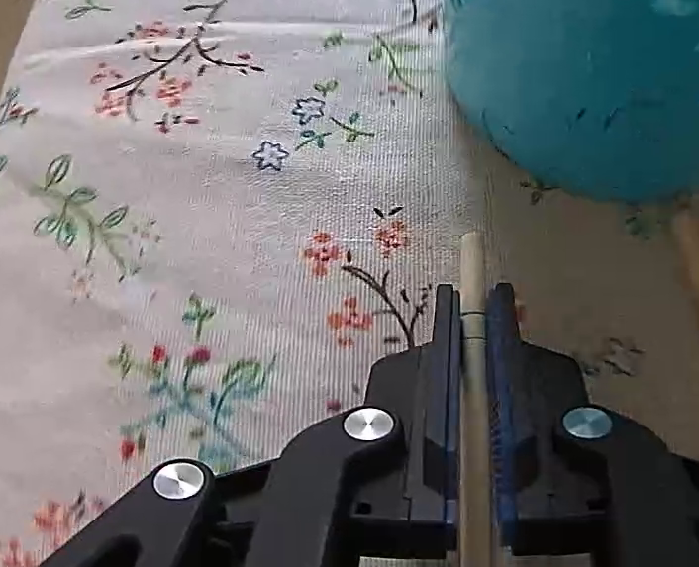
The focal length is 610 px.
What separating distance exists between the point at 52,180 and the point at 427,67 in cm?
11.4

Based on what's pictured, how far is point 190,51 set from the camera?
17.5 cm

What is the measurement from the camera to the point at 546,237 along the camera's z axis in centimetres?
14.6

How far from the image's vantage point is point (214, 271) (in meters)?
0.147

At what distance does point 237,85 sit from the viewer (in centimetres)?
16.8

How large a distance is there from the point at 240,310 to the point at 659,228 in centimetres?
10.8

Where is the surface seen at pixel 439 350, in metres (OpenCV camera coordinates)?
(0.015, 0.011, 0.101)

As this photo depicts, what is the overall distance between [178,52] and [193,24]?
0.013 meters

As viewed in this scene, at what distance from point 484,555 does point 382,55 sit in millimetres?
137

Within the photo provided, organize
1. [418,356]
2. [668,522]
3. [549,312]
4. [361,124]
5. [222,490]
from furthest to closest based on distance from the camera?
[361,124], [549,312], [418,356], [222,490], [668,522]

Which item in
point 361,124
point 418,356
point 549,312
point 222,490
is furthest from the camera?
point 361,124

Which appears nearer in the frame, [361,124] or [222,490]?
[222,490]

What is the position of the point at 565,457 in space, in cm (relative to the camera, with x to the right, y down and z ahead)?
(2.8, 2.5, 7.8)

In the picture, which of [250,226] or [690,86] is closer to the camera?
[690,86]

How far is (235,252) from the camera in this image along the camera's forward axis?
0.487 feet

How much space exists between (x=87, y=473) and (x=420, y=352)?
8.4 centimetres

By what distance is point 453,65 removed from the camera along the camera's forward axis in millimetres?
153

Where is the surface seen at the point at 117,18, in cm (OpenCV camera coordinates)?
(-8.2, -8.4, 18.2)

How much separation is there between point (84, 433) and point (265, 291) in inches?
2.24

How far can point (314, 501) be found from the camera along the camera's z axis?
0.072 m

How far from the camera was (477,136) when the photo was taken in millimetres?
159

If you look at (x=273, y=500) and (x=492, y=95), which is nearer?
(x=273, y=500)

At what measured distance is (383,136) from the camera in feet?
0.525
